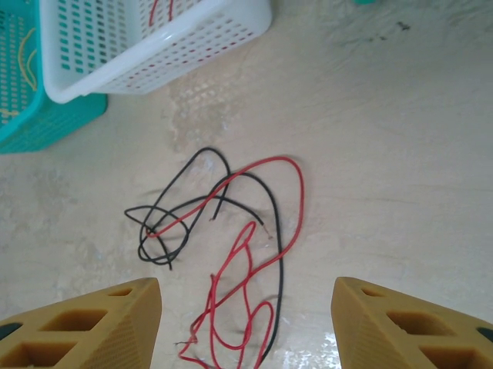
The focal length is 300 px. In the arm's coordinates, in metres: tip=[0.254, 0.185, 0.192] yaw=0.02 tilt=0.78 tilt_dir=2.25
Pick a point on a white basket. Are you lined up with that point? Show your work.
White basket: pixel (102, 46)
Spot straight below the gripper: (362, 247)
Error right in the picture ≈ -0.280 m
Error up in the picture ≈ 0.233 m
Picture right, in the arm's axes = (cos(yaw), sin(yaw)) = (cos(0.02), sin(0.02)) = (1.000, 0.020)
Picture up, in the arm's axes = (-sin(yaw), cos(yaw)) = (-0.020, 1.000)
Move = error right * picture right + error up * picture up = -0.280 * (1.000, 0.020) + 0.233 * (-0.020, 1.000) = (-0.285, 0.227) m
New position = tip + move = (0.254, 0.185) + (-0.285, 0.227) = (-0.031, 0.412) m
Length of the move = sqrt((-0.285)^2 + 0.227^2) = 0.364 m
Lined up (within 0.02 m)? 0.364 >= 0.02, so no
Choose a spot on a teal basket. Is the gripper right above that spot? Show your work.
Teal basket: pixel (35, 122)
Spot straight below the gripper: (362, 247)
Error right in the picture ≈ -0.358 m
Error up in the picture ≈ 0.140 m
Picture right, in the arm's axes = (cos(yaw), sin(yaw)) = (cos(0.02), sin(0.02)) = (1.000, 0.020)
Picture up, in the arm's axes = (-sin(yaw), cos(yaw)) = (-0.020, 1.000)
Move = error right * picture right + error up * picture up = -0.358 * (1.000, 0.020) + 0.140 * (-0.020, 1.000) = (-0.361, 0.133) m
New position = tip + move = (0.254, 0.185) + (-0.361, 0.133) = (-0.107, 0.318) m
Length of the move = sqrt((-0.361)^2 + 0.133^2) = 0.385 m
Lined up (within 0.02 m)? 0.385 >= 0.02, so no
